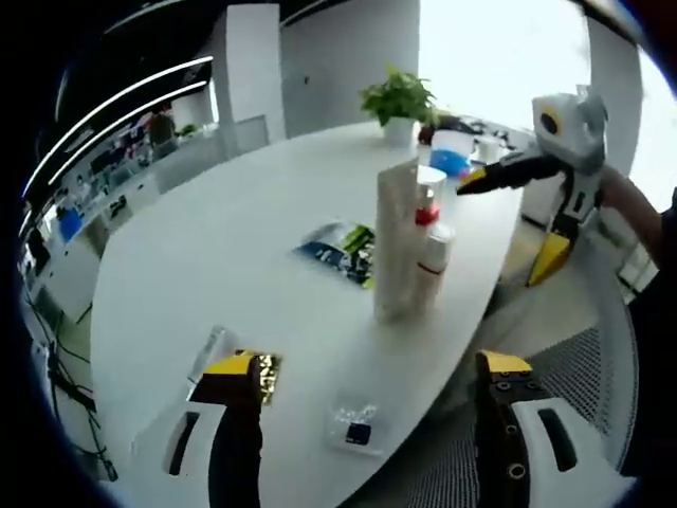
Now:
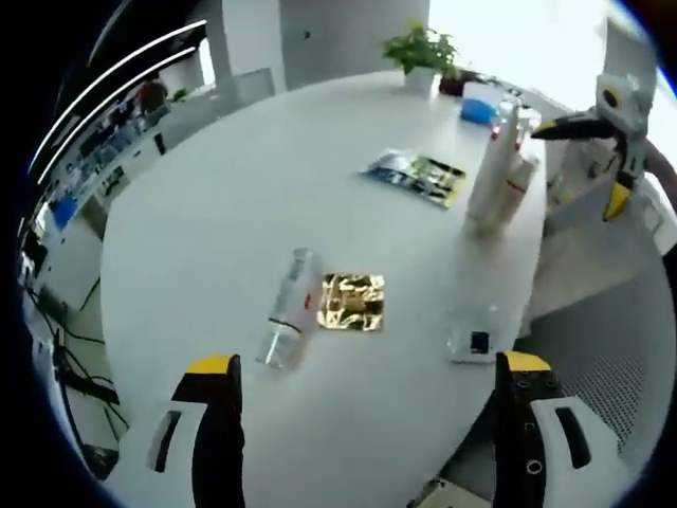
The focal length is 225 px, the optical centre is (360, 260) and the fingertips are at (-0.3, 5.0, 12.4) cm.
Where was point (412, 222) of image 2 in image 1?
[325, 305]
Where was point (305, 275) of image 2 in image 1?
[215, 349]
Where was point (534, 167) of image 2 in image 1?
[445, 244]
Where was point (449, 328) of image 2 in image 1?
[330, 416]
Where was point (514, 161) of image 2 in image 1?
[420, 239]
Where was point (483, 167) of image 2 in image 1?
[379, 252]
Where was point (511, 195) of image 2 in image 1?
[423, 278]
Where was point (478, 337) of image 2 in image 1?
[356, 428]
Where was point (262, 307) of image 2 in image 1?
[185, 368]
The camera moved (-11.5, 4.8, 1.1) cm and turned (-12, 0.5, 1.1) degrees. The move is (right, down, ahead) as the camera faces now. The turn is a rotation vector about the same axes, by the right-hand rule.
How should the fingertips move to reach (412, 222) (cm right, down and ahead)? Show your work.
Match in image 1: (325, 305)
Lens distortion: small
Without the rotation = (325, 305) rotated by (12, -0.5, -1.1) degrees = (324, 258)
Parallax in x = 324 − 412 = -88 px
Pixels from centre = 324 − 360 = -36 px
Depth = (focal length × move right − pixels from centre × move ahead) / parallax = (225 × (-11.5) − (-36) × 1.1) / (-88) = (-2587.5 − (-39.6)) / (-88) = -2547.9 / (-88) = 29.0 cm
Right of the camera ≈ 6.9 cm
Down from the camera ≈ -5.0 cm
From the fingertips = (right, down, depth) − fingertips = (6.9, -5.0, 29.0) − (-0.3, 5.0, 12.4) = (7.2, -10.0, 16.6) cm
Between the fingers? no
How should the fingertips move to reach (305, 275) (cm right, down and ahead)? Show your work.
Match in image 1: (215, 349)
Lens distortion: too large to triangulate
Depth ≈ 21.0 cm
Right of the camera ≈ -5.3 cm
Down from the camera ≈ 1.4 cm
From the fingertips = (right, down, depth) − fingertips = (-5.3, 1.4, 21.0) − (-0.3, 5.0, 12.4) = (-5.0, -3.6, 8.6) cm
Between the fingers? no
